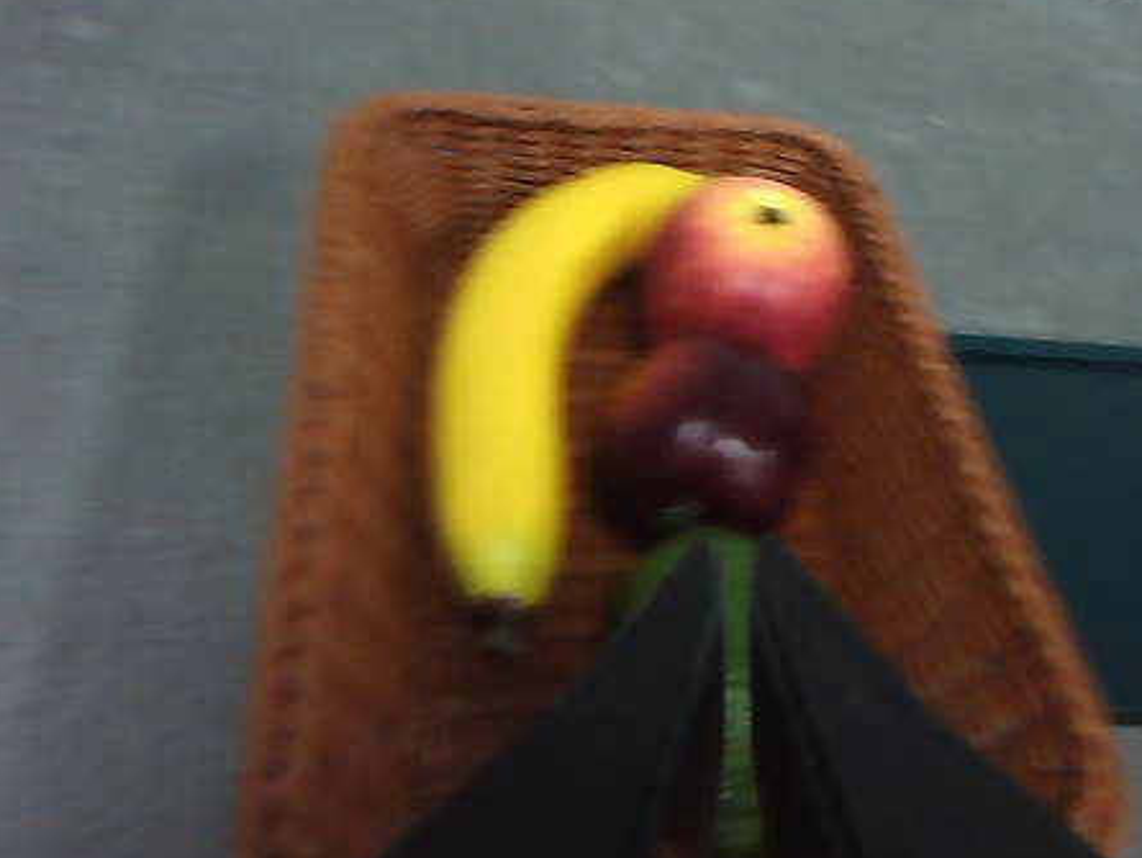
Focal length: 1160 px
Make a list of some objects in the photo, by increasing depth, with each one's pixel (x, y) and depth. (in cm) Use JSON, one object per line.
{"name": "yellow banana", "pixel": [499, 443], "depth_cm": 32.4}
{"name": "red apple", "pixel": [712, 430], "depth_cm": 32.8}
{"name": "red apple", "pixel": [755, 263], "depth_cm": 36.9}

